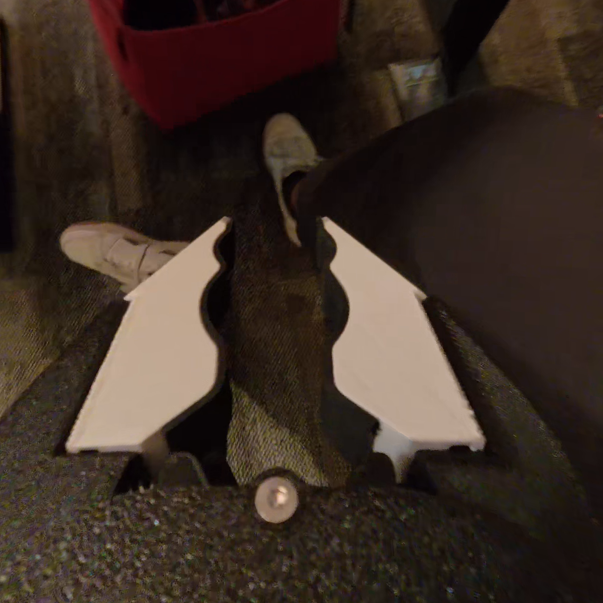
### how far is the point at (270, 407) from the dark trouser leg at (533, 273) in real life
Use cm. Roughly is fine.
about 61 cm

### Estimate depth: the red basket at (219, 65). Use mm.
about 608 mm

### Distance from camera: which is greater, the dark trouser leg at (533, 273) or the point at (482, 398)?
the dark trouser leg at (533, 273)

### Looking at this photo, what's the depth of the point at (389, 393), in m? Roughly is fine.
about 0.07 m

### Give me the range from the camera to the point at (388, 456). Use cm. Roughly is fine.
about 7 cm

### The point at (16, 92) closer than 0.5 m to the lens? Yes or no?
no

